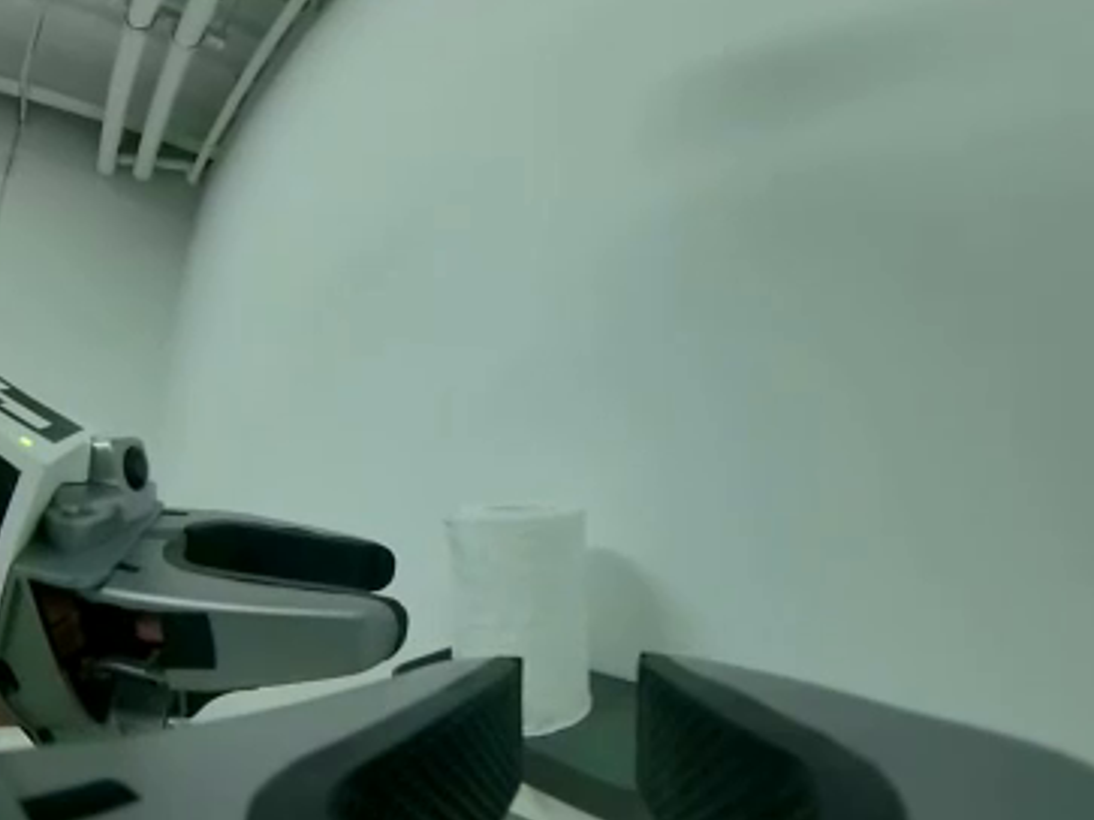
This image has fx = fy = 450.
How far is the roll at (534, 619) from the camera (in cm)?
20.6
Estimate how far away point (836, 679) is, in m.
0.177
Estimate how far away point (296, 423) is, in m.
0.521
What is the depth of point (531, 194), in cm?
30.9
